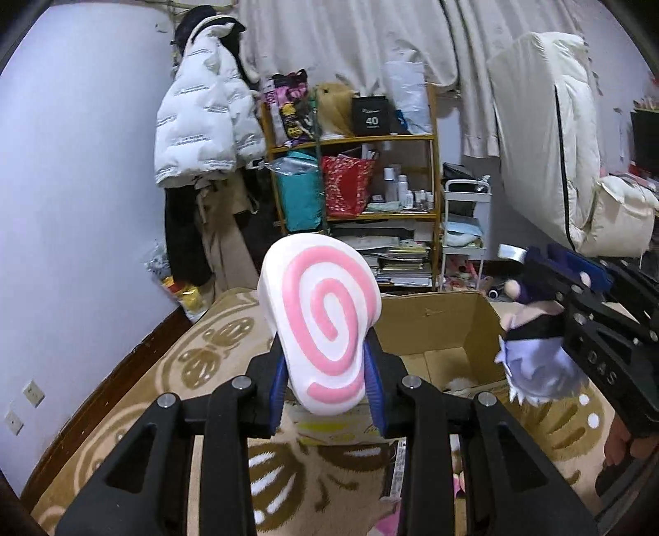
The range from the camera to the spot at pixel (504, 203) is 1065 millimeters.
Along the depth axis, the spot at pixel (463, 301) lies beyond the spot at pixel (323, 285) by 202 millimeters.
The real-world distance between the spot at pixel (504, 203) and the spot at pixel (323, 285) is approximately 1395 millimeters.
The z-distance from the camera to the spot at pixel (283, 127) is 910 millimeters.
